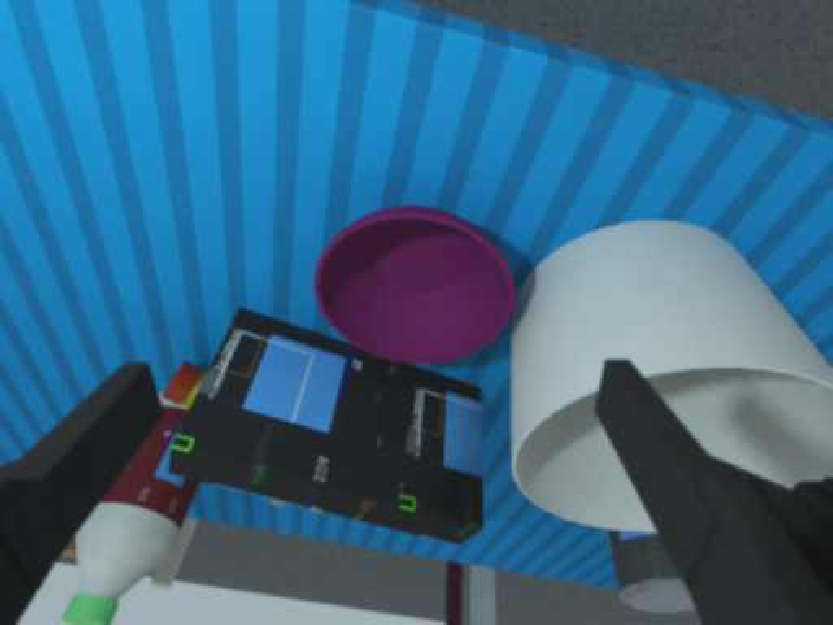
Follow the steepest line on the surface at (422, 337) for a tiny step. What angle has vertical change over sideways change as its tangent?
Approximately 61 deg.
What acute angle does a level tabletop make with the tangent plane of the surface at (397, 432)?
Approximately 90 deg.
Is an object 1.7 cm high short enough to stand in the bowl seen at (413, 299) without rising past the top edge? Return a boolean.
True
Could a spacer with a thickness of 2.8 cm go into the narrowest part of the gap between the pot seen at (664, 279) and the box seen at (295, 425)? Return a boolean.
True
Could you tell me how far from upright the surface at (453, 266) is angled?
Approximately 89 deg.
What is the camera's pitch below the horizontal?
Approximately 46 deg.
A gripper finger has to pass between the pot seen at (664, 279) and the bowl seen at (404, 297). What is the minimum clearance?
Approximately 1.1 cm.
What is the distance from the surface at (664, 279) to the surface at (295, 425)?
Approximately 21.9 cm.
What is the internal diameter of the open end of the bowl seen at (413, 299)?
Approximately 10.3 cm.
